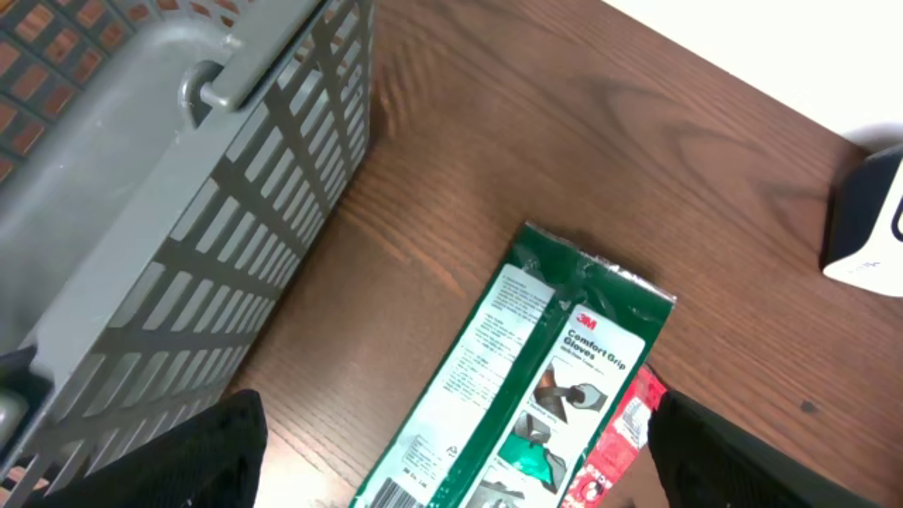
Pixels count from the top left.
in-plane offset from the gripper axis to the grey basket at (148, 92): Left by 27 centimetres, up by 2 centimetres.
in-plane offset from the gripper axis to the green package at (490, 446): Right by 3 centimetres, down by 21 centimetres.
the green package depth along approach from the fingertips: 18 centimetres.
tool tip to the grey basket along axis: 36 centimetres.
